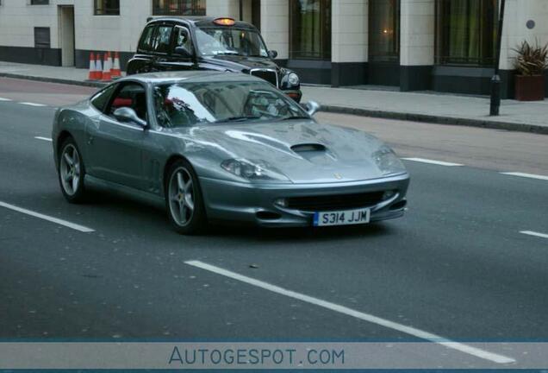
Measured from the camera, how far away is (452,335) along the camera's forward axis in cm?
709

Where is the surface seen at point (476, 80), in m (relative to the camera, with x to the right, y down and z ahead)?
(4.84, -2.52, 29.00)

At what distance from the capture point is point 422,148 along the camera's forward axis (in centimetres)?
1845

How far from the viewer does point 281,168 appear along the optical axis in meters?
9.95

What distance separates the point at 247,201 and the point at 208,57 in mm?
13185

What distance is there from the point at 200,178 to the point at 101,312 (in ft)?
8.48

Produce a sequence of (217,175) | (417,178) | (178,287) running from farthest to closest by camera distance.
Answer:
(417,178) > (217,175) > (178,287)

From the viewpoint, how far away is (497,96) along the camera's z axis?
23703 mm

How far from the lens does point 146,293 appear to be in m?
8.29

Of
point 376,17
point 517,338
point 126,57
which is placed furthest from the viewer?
point 126,57

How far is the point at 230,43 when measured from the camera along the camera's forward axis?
923 inches

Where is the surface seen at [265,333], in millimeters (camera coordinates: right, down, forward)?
(-48, 868, 7184)

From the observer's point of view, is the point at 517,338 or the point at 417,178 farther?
the point at 417,178

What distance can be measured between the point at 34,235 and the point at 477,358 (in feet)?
16.9

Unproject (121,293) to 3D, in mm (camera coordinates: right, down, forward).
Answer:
(-1043, 731, 8289)

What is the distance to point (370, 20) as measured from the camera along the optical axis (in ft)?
109

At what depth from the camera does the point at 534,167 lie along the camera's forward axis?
15883mm

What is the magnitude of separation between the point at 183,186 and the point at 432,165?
20.5 feet

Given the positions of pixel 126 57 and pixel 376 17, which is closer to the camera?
pixel 376 17

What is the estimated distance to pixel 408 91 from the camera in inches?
1217

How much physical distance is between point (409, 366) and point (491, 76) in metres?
22.8

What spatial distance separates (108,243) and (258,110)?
2.05 metres
